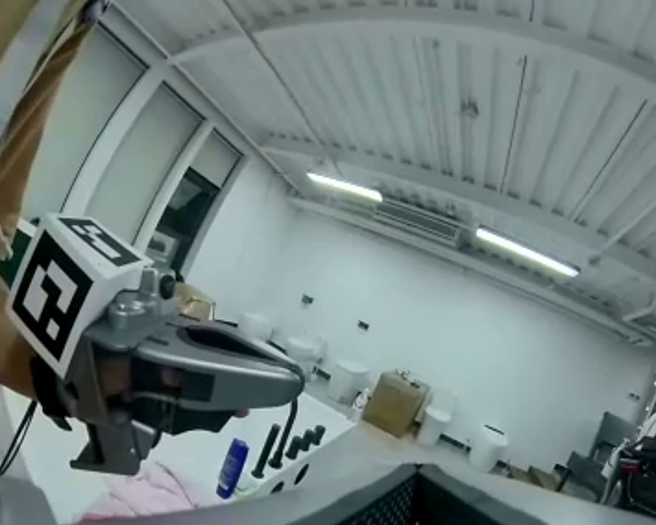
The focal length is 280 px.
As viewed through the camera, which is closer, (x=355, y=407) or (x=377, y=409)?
(x=355, y=407)

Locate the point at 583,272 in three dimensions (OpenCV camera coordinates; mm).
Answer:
(2980, -47, 2445)

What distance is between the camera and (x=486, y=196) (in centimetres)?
244.7

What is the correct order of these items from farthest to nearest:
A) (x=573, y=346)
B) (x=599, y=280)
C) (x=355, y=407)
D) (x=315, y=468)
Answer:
1. (x=573, y=346)
2. (x=599, y=280)
3. (x=355, y=407)
4. (x=315, y=468)

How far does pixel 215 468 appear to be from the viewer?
0.798 metres

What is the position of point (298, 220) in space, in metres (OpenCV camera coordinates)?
(-0.544, -0.759, 5.399)

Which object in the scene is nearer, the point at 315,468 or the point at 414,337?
the point at 315,468

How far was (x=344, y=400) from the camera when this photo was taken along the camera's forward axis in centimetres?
344.6

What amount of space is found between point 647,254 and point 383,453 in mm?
3295

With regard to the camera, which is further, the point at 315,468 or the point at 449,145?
the point at 449,145

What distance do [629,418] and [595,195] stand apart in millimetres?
3345

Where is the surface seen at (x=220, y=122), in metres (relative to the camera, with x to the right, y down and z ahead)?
(-1.500, -1.891, 3.867)

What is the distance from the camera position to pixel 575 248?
87.58 inches

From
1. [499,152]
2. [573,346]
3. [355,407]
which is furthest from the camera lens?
[573,346]

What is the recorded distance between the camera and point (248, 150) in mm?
4330

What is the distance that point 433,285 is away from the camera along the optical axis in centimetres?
388.7

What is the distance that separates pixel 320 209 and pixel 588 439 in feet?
17.897

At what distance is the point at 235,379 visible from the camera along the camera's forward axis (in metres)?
0.168

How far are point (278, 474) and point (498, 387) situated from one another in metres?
3.406

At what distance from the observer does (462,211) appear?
3153 millimetres

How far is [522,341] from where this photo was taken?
3.034 metres

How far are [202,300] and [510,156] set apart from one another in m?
3.107

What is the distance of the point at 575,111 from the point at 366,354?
3770 millimetres
